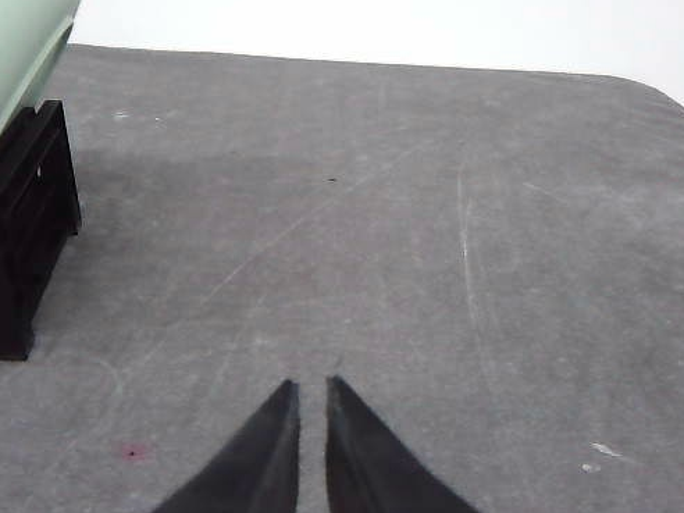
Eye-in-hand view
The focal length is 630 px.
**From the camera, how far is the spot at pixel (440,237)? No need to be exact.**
Somewhere near 16 inches.

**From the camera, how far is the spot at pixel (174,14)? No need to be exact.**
Somewhere near 26 inches.

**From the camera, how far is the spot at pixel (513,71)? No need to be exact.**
Somewhere near 28 inches.

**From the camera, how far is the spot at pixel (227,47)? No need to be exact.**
Somewhere near 26 inches.

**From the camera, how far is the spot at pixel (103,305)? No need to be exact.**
Somewhere near 12 inches.

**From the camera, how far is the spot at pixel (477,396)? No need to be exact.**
Somewhere near 11 inches.

